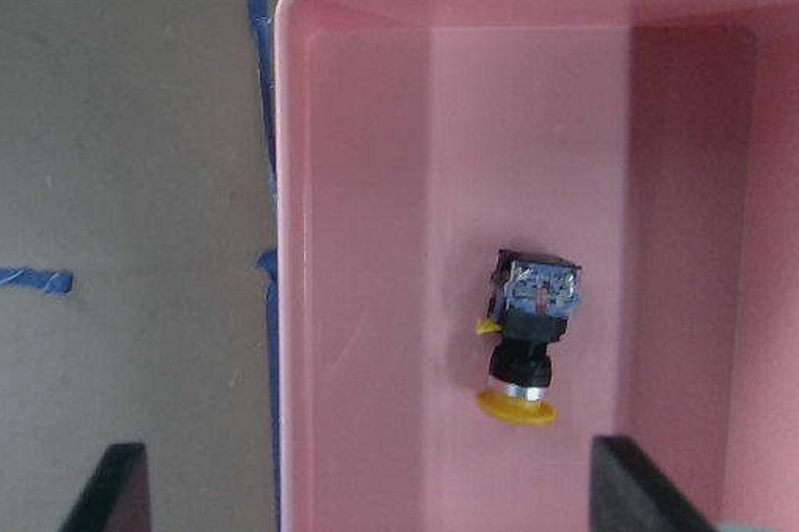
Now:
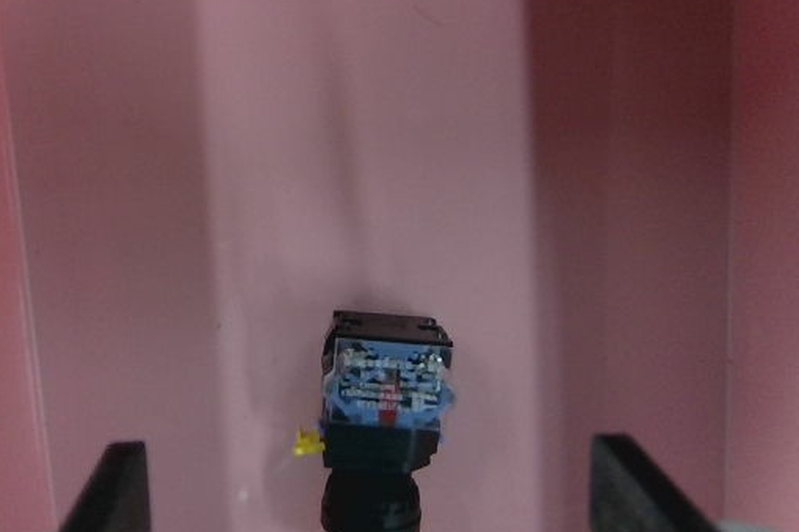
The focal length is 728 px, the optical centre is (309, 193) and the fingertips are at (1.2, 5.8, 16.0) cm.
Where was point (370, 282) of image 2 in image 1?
[522, 231]
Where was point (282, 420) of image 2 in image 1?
[461, 315]
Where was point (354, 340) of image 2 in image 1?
[524, 262]
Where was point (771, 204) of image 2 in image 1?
[771, 195]
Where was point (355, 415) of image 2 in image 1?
[521, 307]
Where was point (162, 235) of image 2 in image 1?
[396, 199]
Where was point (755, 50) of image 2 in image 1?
[768, 103]
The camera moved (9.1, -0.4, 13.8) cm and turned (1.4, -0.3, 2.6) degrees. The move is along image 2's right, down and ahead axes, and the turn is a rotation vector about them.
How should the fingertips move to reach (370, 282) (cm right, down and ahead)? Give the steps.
Same point in image 1: (522, 231)
Lens distortion: small
With the camera's turn undone = (522, 231) rotated by (-1.4, 0.3, -2.6) degrees = (528, 239)
Disparity in x = 528 - 370 = 158 px
Pixels from centre = 528 - 309 = 219 px
Depth = (focal length × move right - pixels from centre × move ahead) / disparity = (728 × 9.1 - 219 × 13.8) / 158 = (6624.8 - 3022.2) / 158 = 3602.6 / 158 = 22.8 cm
Right of the camera = (x - centre x) × depth / focal length = (370 - 309) × 22.8 / 728 = 1.9 cm
Down from the camera = (y - centre y) × depth / focal length = (282 - 193) × 22.8 / 728 = 2.8 cm
Offset = (right, down, depth) - fingertips = (1.9, 2.8, 22.8) - (1.2, 5.8, 16.0) = (0.7, -3.0, 6.8) cm
Would the fingertips close on that exact spot? no
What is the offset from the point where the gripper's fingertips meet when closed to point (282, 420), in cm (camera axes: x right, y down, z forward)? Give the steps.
Same point in image 1: (461, 315)
Lens distortion: small
With the camera's turn undone = (461, 315) rotated by (-1.4, 0.3, -2.6) degrees = (471, 326)
Disparity in x = 471 - 282 = 189 px
Pixels from centre = 471 - 309 = 162 px
Depth = (focal length × move right - pixels from centre × move ahead) / disparity = (728 × 9.1 - 162 × 13.8) / 189 = (6624.8 - 2235.6) / 189 = 4389.2 / 189 = 23.2 cm
Right of the camera = (x - centre x) × depth / focal length = (282 - 309) × 23.2 / 728 = -0.9 cm
Down from the camera = (y - centre y) × depth / focal length = (420 - 193) × 23.2 / 728 = 7.2 cm
Offset = (right, down, depth) - fingertips = (-0.9, 7.2, 23.2) - (1.2, 5.8, 16.0) = (-2.1, 1.4, 7.2) cm
Would the fingertips close on that exact spot? no
